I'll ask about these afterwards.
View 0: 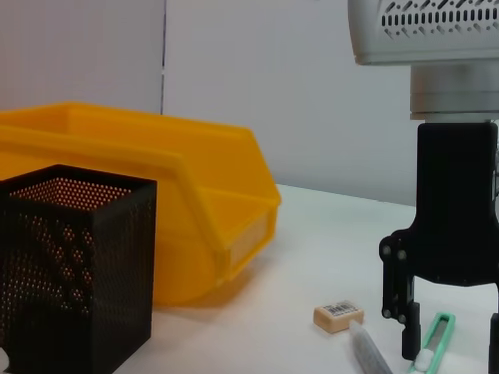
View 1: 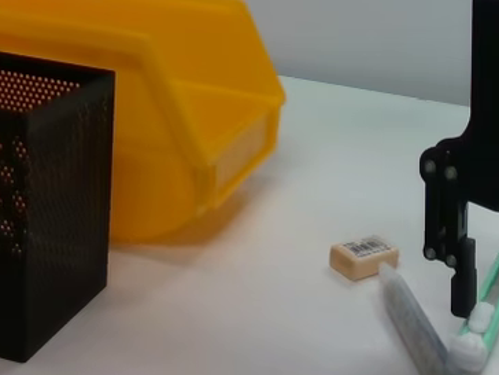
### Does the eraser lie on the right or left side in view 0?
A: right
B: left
A

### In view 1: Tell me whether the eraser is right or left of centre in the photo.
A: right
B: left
A

